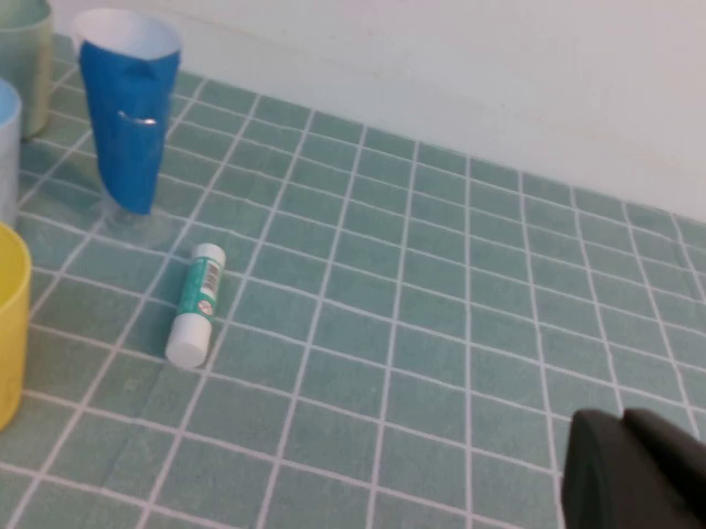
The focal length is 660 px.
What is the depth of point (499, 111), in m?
0.60
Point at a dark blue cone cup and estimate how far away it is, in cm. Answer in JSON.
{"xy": [128, 50], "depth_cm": 36.4}
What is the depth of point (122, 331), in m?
0.36
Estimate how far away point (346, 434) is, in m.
0.35
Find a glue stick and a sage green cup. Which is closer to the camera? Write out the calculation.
Glue stick: at (188, 344), depth ≈ 34.6 cm
Sage green cup: at (33, 15), depth ≈ 45.9 cm
Depths: 34.6 < 45.9
Answer: glue stick
